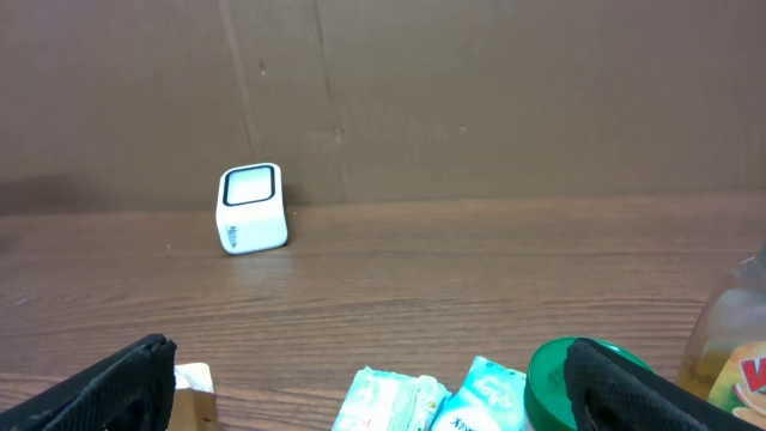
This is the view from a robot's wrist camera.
### how far is the packet at (391,402) off the gripper centerline, left or right, in cm?
Right 0.8 centimeters

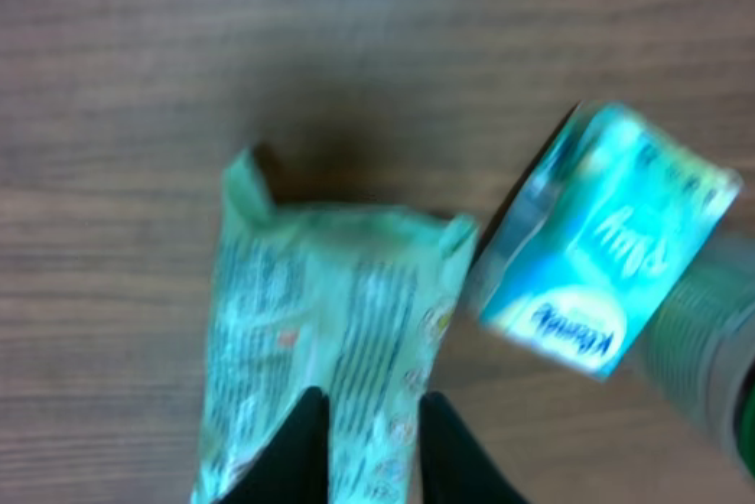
### how far is the packet at (621,201) off the gripper centerline, left or right?
[1] right 6.5 centimeters
[2] left 6.5 centimeters
[1] right 6.5 centimeters

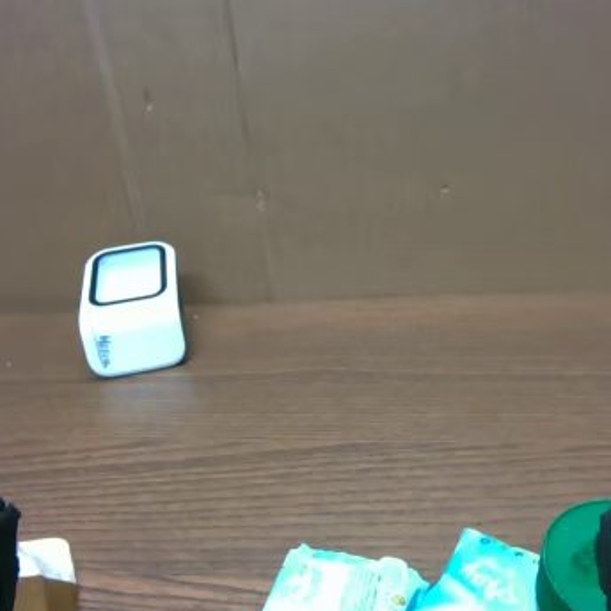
### how far is the packet at (340,597) off the gripper centerline, left or right, in cm?
Right 0.8 centimeters

